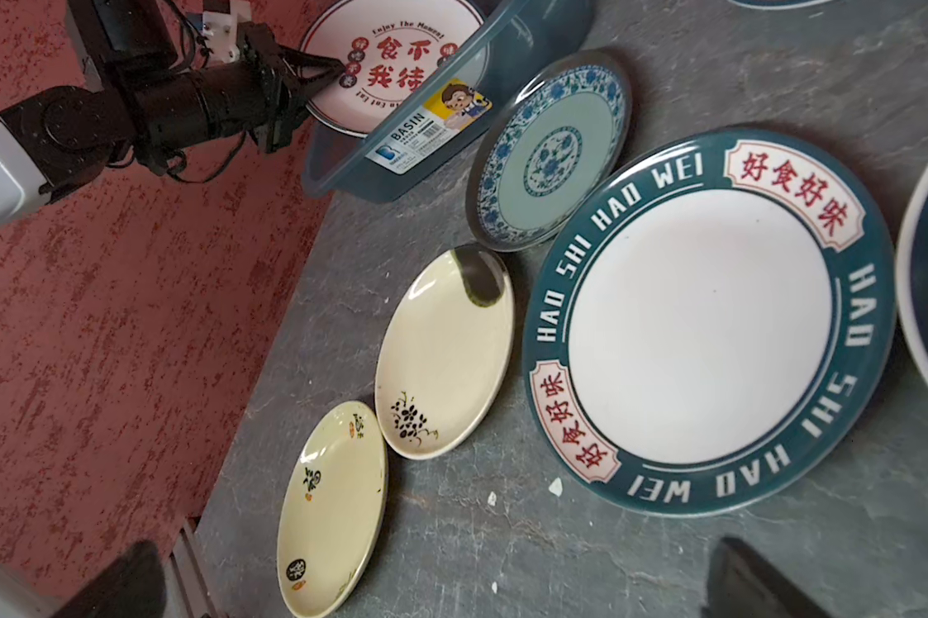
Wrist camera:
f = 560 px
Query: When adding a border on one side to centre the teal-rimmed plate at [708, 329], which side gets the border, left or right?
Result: right
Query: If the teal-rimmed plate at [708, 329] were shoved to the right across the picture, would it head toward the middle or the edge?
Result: the edge
